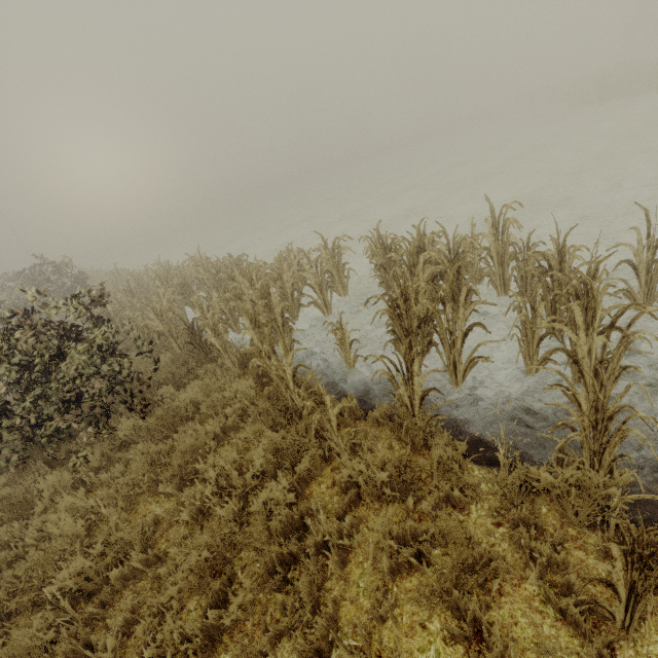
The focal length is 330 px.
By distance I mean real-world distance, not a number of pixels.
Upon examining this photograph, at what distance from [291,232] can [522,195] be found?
517 inches

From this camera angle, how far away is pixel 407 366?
3496 mm

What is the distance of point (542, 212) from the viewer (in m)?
10.2

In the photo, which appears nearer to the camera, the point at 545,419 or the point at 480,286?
the point at 545,419

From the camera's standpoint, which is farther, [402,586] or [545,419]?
[545,419]

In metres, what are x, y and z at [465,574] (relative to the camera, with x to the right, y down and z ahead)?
(1.11, 2.00, 2.68)

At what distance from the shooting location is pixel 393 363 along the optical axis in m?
3.54

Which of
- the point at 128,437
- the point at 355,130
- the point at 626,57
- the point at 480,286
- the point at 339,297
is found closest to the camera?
the point at 128,437

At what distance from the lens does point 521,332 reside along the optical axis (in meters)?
4.32

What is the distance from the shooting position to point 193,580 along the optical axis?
9.89ft

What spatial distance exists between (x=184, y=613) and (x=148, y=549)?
0.79 meters

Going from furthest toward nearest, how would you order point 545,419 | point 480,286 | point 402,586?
point 480,286 → point 545,419 → point 402,586

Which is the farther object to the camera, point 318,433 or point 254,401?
point 254,401

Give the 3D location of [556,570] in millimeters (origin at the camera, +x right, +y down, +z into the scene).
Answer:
(1779, 1884, 2570)

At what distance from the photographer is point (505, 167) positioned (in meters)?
17.9

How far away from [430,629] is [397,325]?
3316 mm

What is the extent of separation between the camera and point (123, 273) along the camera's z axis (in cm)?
1822

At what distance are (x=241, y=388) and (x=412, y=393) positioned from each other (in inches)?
116

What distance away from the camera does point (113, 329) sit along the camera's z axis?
629cm

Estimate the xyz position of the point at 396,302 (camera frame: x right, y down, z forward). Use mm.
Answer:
(959, -374, 4688)

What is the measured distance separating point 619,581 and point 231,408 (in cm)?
485

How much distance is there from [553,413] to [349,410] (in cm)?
251

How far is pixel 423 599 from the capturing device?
2715mm
